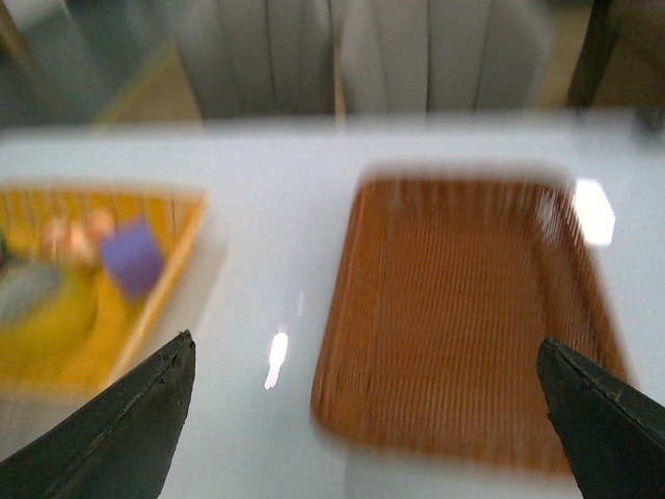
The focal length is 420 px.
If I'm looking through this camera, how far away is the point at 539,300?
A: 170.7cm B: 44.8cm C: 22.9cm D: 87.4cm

B

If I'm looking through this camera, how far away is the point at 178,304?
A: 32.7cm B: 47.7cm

B

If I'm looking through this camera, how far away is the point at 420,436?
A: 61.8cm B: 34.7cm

B

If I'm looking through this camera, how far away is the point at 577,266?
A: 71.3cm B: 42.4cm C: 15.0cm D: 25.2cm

B

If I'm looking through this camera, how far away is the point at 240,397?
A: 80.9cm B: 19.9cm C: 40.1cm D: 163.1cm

C

